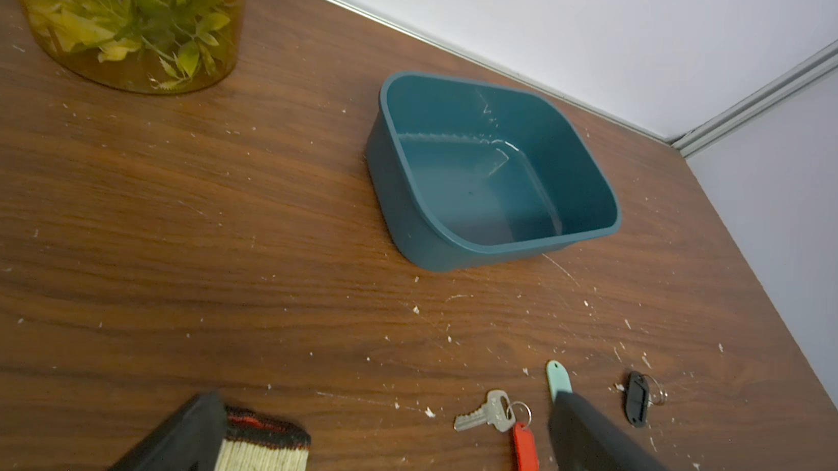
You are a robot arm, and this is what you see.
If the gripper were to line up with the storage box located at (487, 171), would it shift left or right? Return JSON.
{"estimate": "right"}
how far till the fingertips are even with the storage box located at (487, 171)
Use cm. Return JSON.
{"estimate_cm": 30.0}
